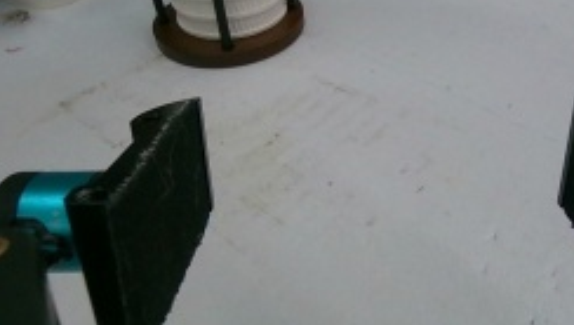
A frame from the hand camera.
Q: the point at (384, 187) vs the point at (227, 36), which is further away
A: The point at (227, 36)
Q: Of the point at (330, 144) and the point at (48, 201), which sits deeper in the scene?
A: The point at (330, 144)
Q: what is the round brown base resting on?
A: it's resting on the scuffed white surface.
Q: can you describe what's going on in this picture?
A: a gripper's open jaws reach in from the left and right edges over a scuffed white surface, with nothing between them. near the top, partly cut off, there's a ribbed white object standing on a round brown base with dark upright bars around it. a bit of something pale also shows in the top left corner.
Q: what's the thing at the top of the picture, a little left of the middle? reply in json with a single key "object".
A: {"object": "ribbed white object on a round brown base with dark upright bars"}
